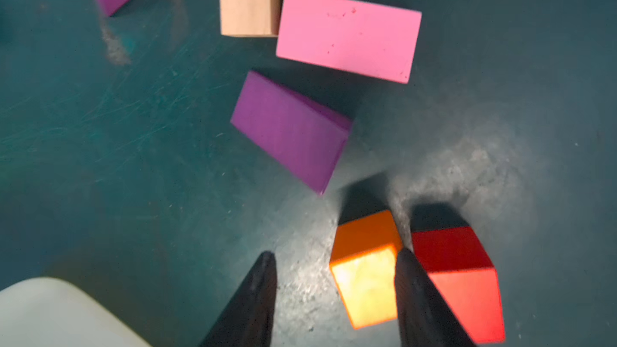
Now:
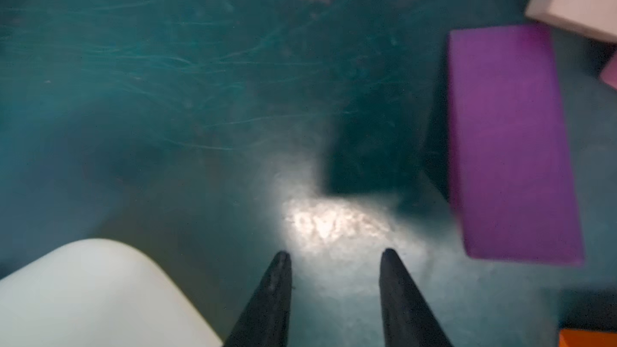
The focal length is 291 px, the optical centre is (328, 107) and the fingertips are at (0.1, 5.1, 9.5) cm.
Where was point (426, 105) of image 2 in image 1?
[205, 104]
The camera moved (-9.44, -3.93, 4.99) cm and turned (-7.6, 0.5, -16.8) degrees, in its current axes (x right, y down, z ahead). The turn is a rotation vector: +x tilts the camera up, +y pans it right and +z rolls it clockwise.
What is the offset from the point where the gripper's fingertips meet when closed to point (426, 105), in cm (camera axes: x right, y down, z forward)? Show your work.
In image 1: (205, 104)
Lens distortion: small
Without the rotation = (205, 104) rotated by (7.6, -0.5, 16.8) degrees = (212, 29)
Parallax in x = 212 - 426 = -214 px
Pixels from centre = 212 - 328 = -116 px
Depth = (focal length * move right - pixels from centre * move ahead) / parallax = (291 * (-9.44) - (-116) * 4.99) / (-214) = (-2747.04 - (-578.84)) / (-214) = -2168.2 / (-214) = 10.1 cm
Right of the camera = (x - centre x) * depth / focal length = (426 - 328) * 10.1 / 291 = 3.4 cm
Down from the camera = (y - centre y) * depth / focal length = (105 - 107) * 10.1 / 291 = -0.1 cm
From the fingertips = (right, down, depth) - fingertips = (3.4, -0.1, 10.1) - (0.1, 5.1, 9.5) = (3.3, -5.2, 0.6) cm
Between the fingers? no
